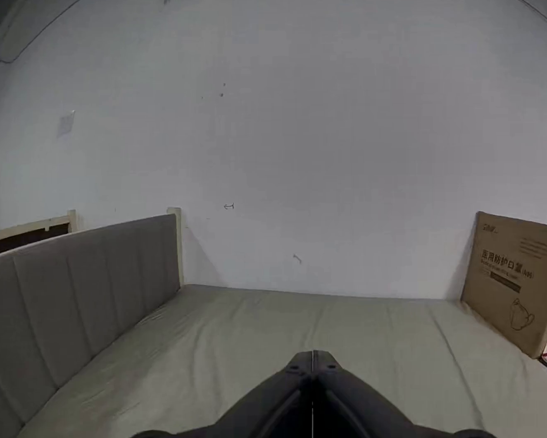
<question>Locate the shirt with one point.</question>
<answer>Shirt not visible</answer>
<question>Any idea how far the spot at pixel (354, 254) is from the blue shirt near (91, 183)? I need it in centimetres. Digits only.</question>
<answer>Blue shirt not found</answer>
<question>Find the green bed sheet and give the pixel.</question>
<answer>(259, 325)</answer>
